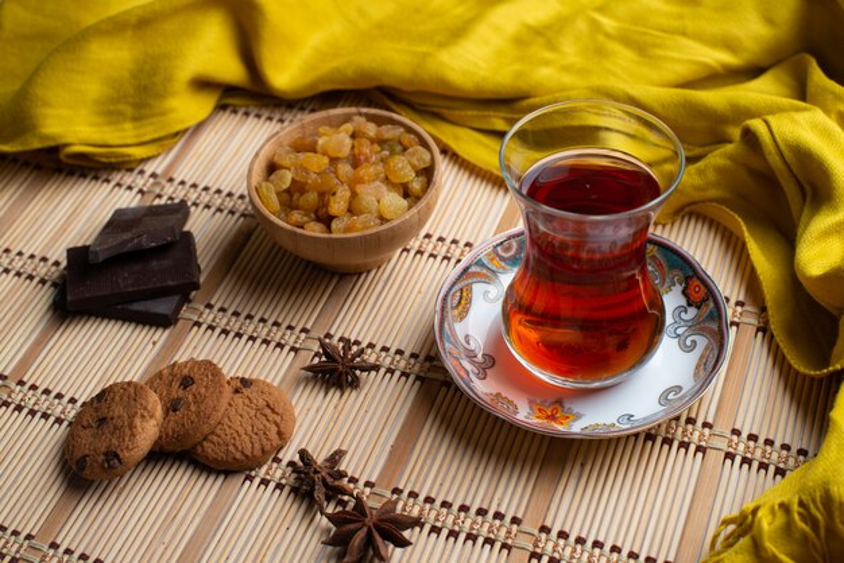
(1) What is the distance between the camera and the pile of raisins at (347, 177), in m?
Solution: roughly 0.675 meters
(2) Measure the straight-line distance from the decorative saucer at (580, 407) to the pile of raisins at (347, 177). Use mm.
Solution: roughly 145 millimeters
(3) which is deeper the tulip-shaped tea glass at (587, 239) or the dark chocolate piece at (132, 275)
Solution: the dark chocolate piece
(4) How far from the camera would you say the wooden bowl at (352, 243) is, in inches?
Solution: roughly 25.8 inches
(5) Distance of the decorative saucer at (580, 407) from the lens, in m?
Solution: roughly 0.607 meters
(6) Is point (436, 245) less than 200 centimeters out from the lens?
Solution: yes
